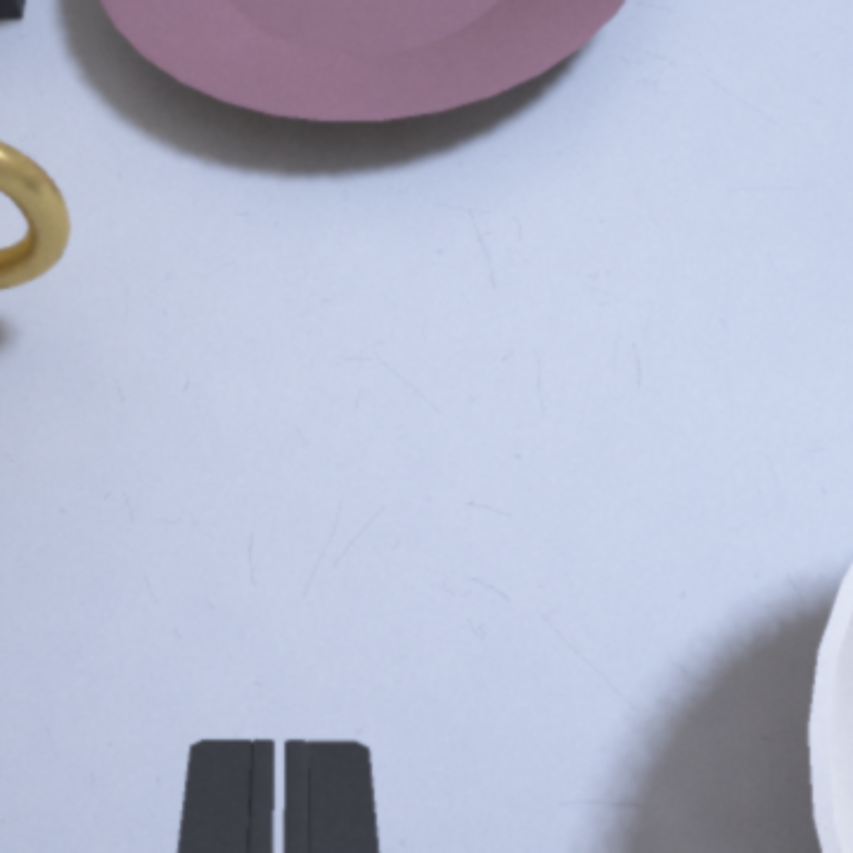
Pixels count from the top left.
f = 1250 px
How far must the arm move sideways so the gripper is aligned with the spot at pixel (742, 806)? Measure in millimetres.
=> 91 millimetres right
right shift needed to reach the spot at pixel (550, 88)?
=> yes
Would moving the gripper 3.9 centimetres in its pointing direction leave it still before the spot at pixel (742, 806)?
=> yes
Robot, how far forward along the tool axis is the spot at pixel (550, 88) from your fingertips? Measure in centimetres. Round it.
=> approximately 24 centimetres
